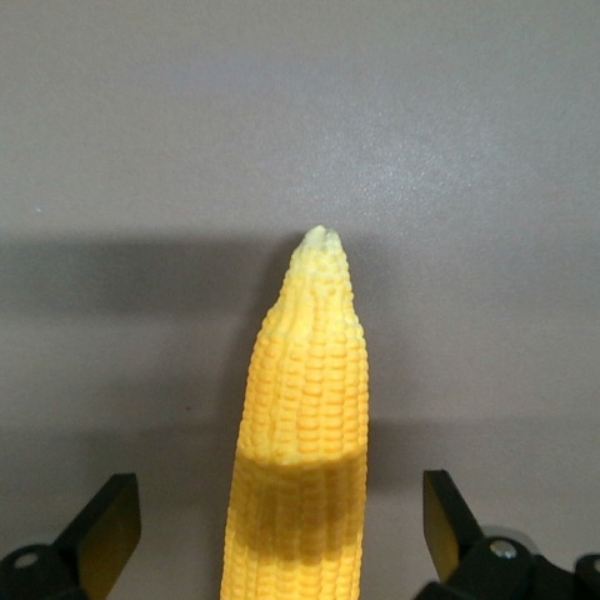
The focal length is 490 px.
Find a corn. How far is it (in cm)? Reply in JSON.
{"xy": [299, 488], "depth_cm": 14.6}
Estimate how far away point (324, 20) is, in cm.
16.2
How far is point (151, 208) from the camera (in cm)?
17.2
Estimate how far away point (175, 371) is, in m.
0.18
